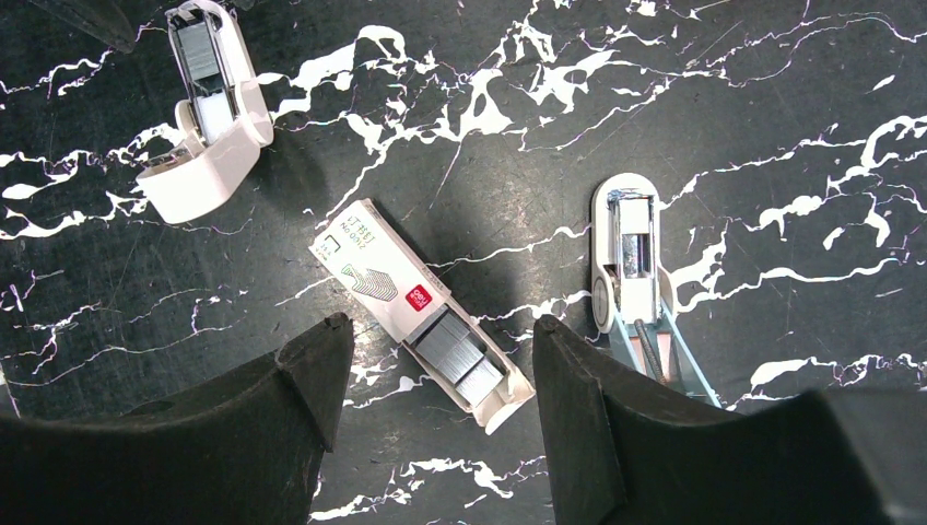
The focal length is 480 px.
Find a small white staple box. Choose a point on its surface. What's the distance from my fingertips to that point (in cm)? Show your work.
Where the fingertips would meet: at (439, 323), depth ~ 14.9 cm
Small white staple box: at (372, 261), depth ~ 18.8 cm
Forward = object depth - fingertip depth = 18.8 - 14.9 = 3.9 cm
Right of the fingertips ~ -2.9 cm
Down from the fingertips ~ -2.0 cm
Total distance = sqrt(forward**2 + right**2 + down**2) = sqrt(3.9**2 + (-2.9)**2 + (-2.0)**2) = 5.3 cm
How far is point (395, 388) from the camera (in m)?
0.214
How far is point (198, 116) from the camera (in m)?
0.186
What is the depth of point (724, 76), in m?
0.203
